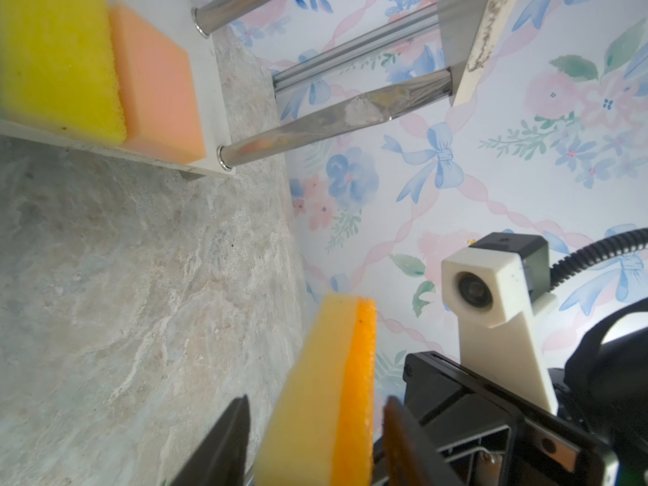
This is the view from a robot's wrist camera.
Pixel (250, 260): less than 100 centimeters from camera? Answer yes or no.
Yes
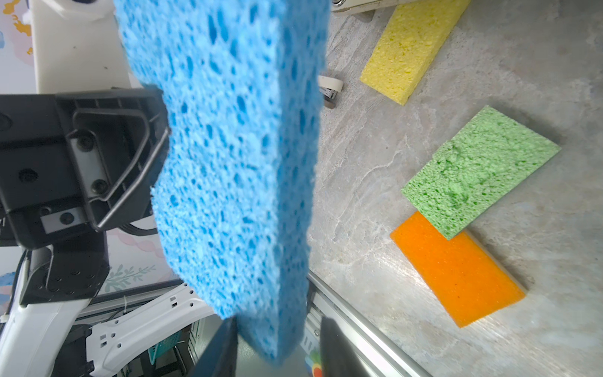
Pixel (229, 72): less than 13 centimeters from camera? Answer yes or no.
Yes
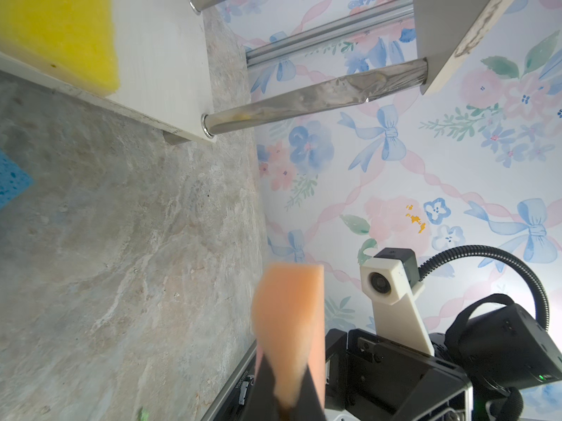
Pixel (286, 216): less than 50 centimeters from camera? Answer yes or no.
No
